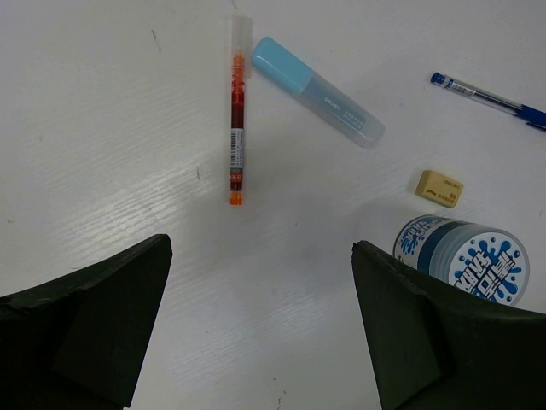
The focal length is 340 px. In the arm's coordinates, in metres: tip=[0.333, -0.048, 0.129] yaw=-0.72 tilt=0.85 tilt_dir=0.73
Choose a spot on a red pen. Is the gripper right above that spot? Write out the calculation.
Red pen: at (236, 120)
Spot straight below the gripper: (245, 222)
Error right in the image ≈ -0.007 m
Error up in the image ≈ 0.078 m
Image right, in the arm's axes = (cos(yaw), sin(yaw)) = (cos(-0.72), sin(-0.72)) = (0.752, -0.659)
Image up, in the arm's axes = (-sin(yaw), cos(yaw)) = (0.659, 0.752)
Move = error right × image right + error up × image up = -0.007 × (0.752, -0.659) + 0.078 × (0.659, 0.752) = (0.046, 0.063) m
Target = tip + move = (0.333, -0.048) + (0.046, 0.063) = (0.379, 0.015) m
Distance to move = √(0.046² + 0.063²) = 0.078 m
Lined up (within 0.02 m)? 0.078 ≥ 0.02, so no
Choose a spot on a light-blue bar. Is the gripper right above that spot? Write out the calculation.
Light-blue bar: at (317, 93)
Spot straight below the gripper: (245, 222)
Error right in the image ≈ 0.054 m
Error up in the image ≈ 0.099 m
Image right, in the arm's axes = (cos(yaw), sin(yaw)) = (cos(-0.72), sin(-0.72)) = (0.752, -0.659)
Image up, in the arm's axes = (-sin(yaw), cos(yaw)) = (0.659, 0.752)
Move = error right × image right + error up × image up = 0.054 × (0.752, -0.659) + 0.099 × (0.659, 0.752) = (0.106, 0.039) m
Target = tip + move = (0.333, -0.048) + (0.106, 0.039) = (0.439, -0.009) m
Distance to move = √(0.106² + 0.039²) = 0.113 m
Lined up (within 0.02 m)? 0.113 ≥ 0.02, so no
